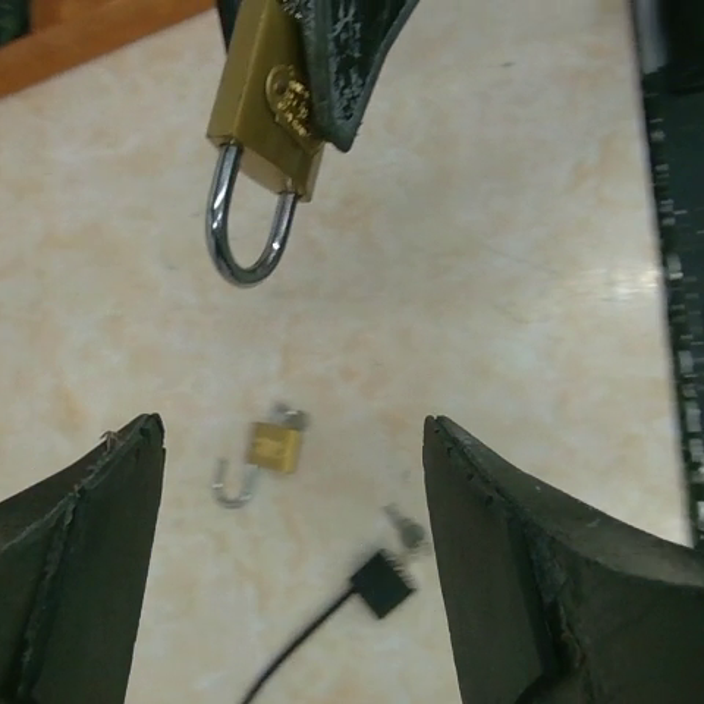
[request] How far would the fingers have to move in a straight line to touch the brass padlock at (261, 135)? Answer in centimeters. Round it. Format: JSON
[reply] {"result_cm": 7}
